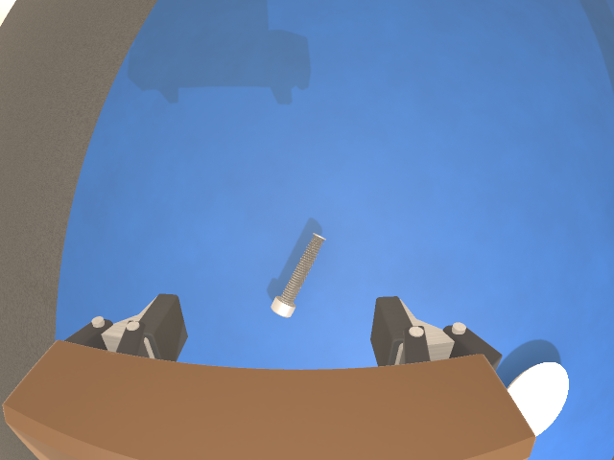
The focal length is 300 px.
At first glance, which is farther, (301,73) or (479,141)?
(301,73)

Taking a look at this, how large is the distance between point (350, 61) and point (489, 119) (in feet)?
0.477

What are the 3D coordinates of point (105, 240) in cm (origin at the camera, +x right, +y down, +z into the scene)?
(-21.9, 1.1, 27.9)

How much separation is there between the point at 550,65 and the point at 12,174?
8.700 feet

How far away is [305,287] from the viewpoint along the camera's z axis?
25.3 centimetres

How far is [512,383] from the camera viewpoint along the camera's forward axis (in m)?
0.206

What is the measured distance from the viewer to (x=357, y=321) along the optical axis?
0.808ft

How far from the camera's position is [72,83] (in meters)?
1.368

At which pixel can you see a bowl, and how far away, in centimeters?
[540,394], 21.5 centimeters

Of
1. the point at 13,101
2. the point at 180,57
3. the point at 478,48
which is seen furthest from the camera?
the point at 13,101

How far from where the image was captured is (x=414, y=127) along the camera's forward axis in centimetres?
24.9

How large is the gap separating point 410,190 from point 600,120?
0.280 metres

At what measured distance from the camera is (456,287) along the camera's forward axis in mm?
238

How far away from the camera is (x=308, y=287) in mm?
252

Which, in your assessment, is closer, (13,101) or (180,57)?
(180,57)

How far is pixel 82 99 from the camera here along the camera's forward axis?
1343mm

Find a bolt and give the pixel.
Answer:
(297, 278)

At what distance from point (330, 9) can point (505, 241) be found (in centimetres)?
29.3

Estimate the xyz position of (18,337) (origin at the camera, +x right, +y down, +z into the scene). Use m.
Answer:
(-2.020, 0.756, 1.341)
